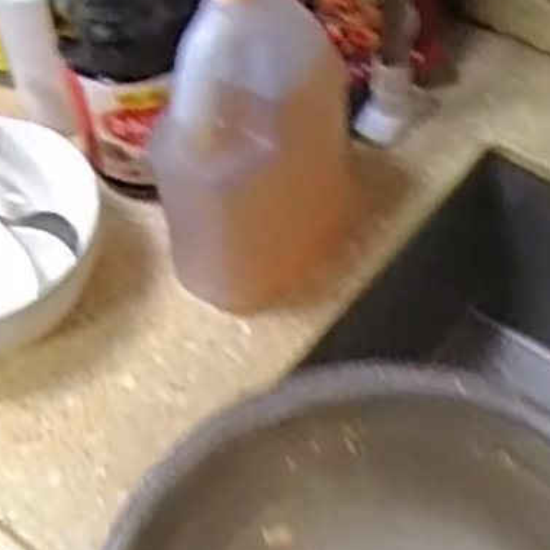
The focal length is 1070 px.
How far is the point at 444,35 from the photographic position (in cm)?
90.2

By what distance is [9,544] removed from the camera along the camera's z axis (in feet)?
2.19

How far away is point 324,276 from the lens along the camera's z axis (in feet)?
2.60

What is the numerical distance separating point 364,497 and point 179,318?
0.704 feet

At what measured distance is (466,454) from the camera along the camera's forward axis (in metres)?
0.61

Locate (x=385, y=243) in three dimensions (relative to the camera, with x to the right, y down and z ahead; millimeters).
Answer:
(81, -24, 793)

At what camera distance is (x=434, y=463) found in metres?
0.61

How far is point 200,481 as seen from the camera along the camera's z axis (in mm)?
579

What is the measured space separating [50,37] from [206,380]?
27.3 cm

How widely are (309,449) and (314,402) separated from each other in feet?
0.09

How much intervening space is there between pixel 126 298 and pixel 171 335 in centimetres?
4.3

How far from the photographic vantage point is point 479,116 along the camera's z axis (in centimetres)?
85.4

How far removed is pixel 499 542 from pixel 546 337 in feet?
1.35

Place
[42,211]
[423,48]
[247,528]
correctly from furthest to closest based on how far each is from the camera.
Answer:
[423,48]
[42,211]
[247,528]

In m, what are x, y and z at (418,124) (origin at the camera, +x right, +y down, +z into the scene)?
(0.115, -0.121, 0.854)

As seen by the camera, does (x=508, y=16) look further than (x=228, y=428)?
Yes

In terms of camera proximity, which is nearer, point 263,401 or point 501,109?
point 263,401

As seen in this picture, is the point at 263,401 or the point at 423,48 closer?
the point at 263,401

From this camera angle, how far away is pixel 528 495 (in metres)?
0.60

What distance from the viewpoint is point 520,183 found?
0.89 metres

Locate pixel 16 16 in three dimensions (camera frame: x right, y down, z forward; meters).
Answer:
(-0.190, -0.189, 0.779)

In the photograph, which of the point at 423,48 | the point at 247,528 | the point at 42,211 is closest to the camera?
the point at 247,528

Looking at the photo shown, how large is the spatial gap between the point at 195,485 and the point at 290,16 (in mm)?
263
